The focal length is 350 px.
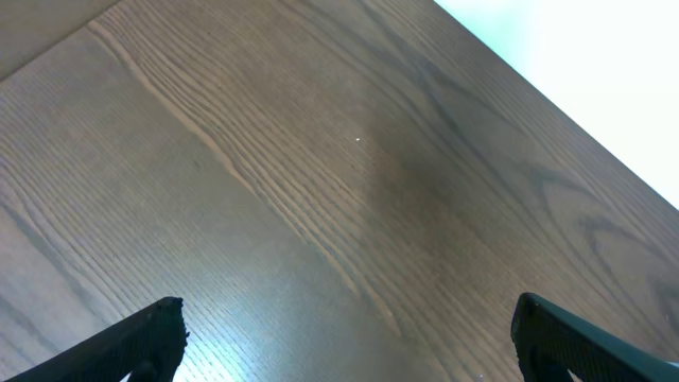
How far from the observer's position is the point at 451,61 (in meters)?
0.459

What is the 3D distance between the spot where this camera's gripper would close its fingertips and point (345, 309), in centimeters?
29.1

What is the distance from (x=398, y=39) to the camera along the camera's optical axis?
0.457 metres

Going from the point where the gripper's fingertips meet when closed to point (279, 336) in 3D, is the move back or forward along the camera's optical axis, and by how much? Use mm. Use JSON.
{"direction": "forward", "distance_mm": 262}

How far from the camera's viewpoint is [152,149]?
387 millimetres

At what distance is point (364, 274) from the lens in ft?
1.252

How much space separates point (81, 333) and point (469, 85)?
0.524m

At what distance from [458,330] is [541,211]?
0.180m

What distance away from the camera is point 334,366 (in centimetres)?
35.7

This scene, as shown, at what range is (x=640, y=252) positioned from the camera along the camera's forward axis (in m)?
0.426

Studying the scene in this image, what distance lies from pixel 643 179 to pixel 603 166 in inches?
2.17

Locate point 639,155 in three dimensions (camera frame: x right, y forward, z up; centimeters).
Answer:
(37.1, 42.4, 4.5)

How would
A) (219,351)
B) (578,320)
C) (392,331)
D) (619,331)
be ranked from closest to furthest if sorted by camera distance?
(578,320), (219,351), (392,331), (619,331)

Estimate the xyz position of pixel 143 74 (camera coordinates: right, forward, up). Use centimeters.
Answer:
(-23.5, 40.6, 13.9)

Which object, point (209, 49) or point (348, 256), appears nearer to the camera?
point (348, 256)

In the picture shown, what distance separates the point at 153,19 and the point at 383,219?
0.376m

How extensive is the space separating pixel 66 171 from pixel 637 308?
0.674 m

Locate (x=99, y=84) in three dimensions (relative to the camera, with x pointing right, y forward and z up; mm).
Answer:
(-282, 398, 125)

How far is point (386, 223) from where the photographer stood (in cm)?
39.8

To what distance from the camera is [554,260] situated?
41.0 centimetres

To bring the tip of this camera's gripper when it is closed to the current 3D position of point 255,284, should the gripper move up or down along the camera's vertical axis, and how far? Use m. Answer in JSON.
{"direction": "down", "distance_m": 0.066}

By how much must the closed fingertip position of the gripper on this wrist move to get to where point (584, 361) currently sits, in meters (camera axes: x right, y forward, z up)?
(0.049, -0.027, 0.000)

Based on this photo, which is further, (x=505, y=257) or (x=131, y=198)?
(x=505, y=257)

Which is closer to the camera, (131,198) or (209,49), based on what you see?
(131,198)

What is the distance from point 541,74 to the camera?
44.2 cm

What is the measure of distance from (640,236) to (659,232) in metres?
0.028

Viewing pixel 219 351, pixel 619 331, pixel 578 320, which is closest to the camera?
pixel 578 320
